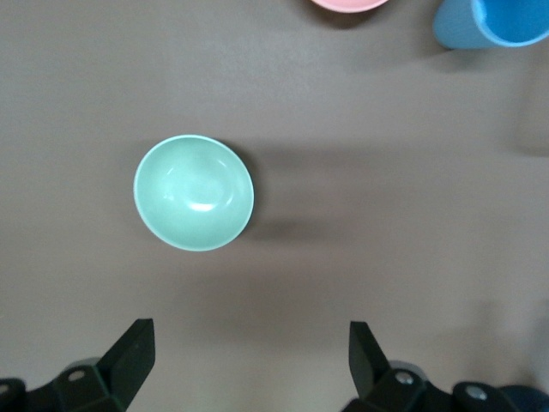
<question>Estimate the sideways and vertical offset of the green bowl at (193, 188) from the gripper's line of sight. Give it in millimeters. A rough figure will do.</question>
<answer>91 mm left and 54 mm up, roughly.</answer>
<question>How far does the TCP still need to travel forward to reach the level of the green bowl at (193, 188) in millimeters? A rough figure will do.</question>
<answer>Around 263 mm forward.</answer>
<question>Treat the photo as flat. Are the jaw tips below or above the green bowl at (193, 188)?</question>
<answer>In the photo, the jaw tips are below the green bowl at (193, 188).</answer>
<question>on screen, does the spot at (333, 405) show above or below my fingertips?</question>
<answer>In the shot, the spot at (333, 405) is below the fingertips.</answer>
